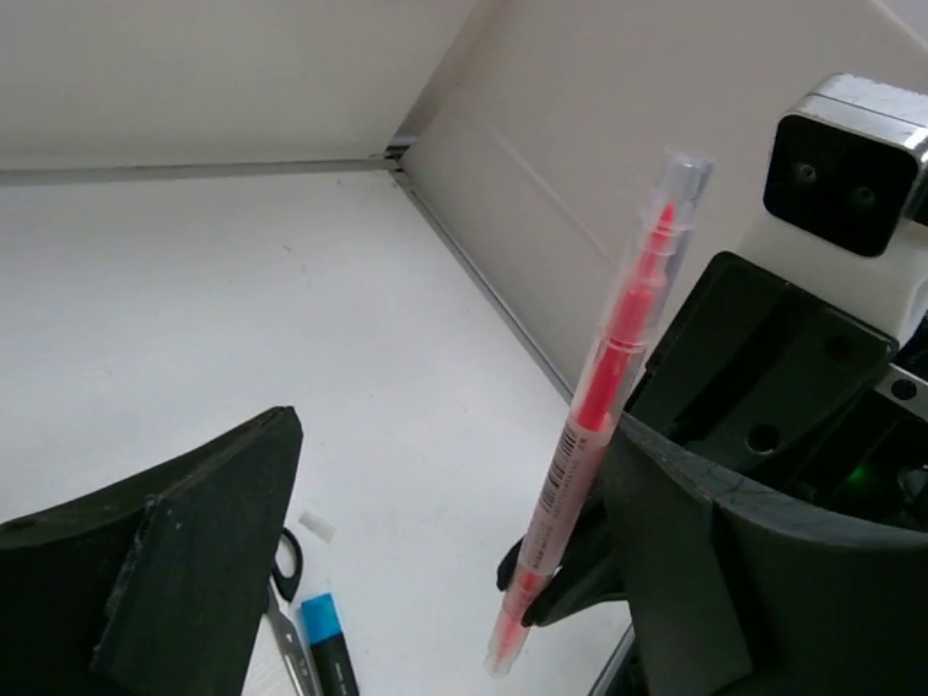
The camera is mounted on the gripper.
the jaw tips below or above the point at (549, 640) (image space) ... Above
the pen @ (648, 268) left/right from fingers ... Right: 39 millimetres
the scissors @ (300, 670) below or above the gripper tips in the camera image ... Below
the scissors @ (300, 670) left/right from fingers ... Left: 120 millimetres
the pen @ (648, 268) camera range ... 103 millimetres
